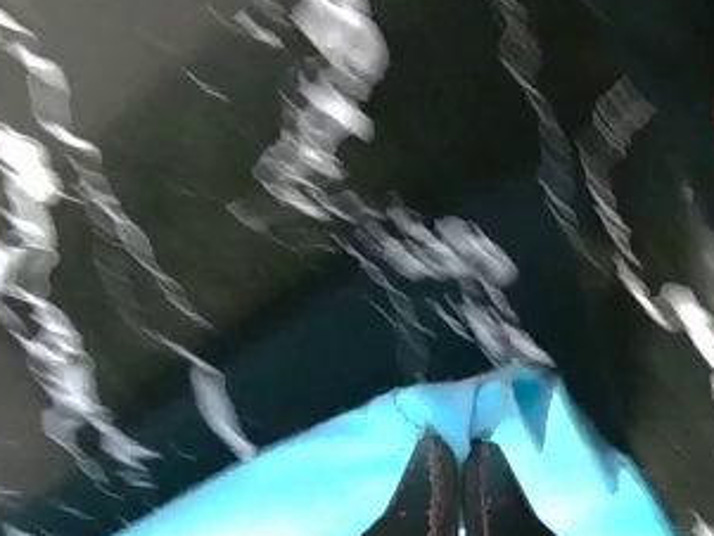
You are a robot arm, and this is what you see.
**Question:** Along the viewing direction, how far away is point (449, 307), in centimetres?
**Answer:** around 27 centimeters

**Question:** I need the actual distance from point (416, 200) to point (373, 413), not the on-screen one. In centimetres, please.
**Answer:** around 7 centimeters

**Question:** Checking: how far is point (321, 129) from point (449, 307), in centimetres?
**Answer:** around 6 centimeters

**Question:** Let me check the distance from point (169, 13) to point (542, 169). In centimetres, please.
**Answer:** around 11 centimeters

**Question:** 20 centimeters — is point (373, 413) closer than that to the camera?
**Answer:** no

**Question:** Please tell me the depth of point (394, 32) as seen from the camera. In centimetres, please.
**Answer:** around 25 centimeters

